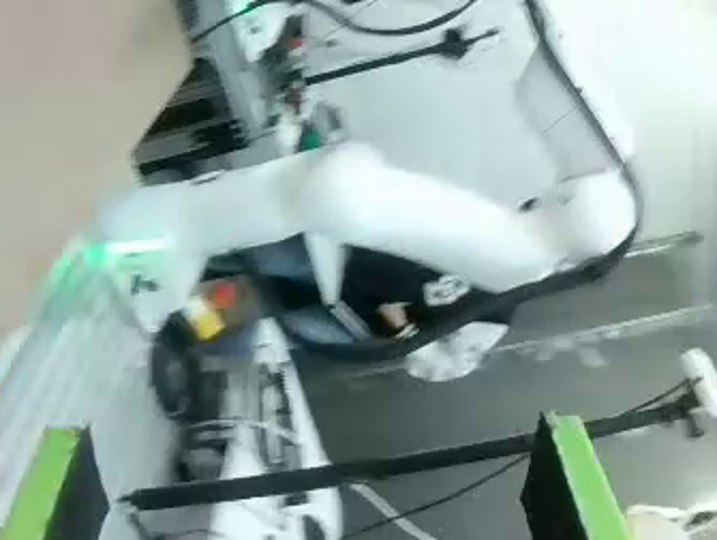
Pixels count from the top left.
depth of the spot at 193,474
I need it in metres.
around 1.140 m
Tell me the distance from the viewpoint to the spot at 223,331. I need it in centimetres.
around 125.0 cm
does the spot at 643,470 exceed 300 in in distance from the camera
nope
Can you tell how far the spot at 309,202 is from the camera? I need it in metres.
around 1.008 m
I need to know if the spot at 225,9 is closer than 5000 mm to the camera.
yep
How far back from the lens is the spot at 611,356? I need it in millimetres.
around 3894 mm
